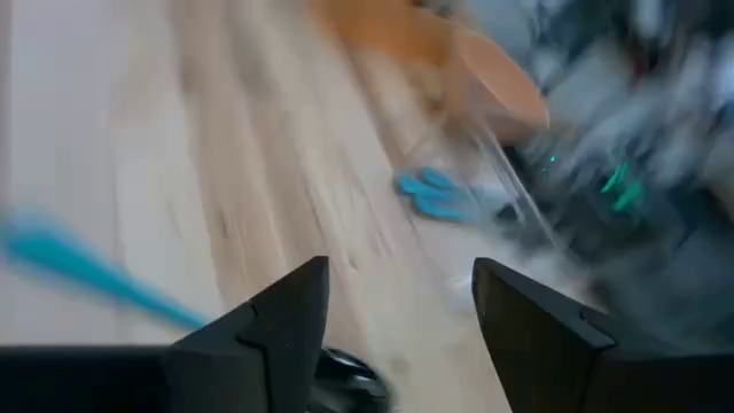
Depth estimate for pixel [146, 172], please. Tell me briefly.
I'd estimate 20.6 cm.

Say which is more distant from the camera: pixel [143, 182] or pixel [268, 46]. Tell me briefly.
It's pixel [268, 46].

how far away is pixel [18, 166] from the camera in this shot
Tell me briefly.
About 17.2 cm.

Of pixel [506, 169] and pixel [549, 343], which lies nearer to the camera? Tell me briefly.
Pixel [549, 343] is closer to the camera.

Find the depth of pixel [244, 332]. Tell me briefly.
The camera is 6.3 cm from pixel [244, 332].

What is the true 3D distance from pixel [143, 182] to pixel [146, 172]? Tell me briefly.
Straight line: 0.7 cm.

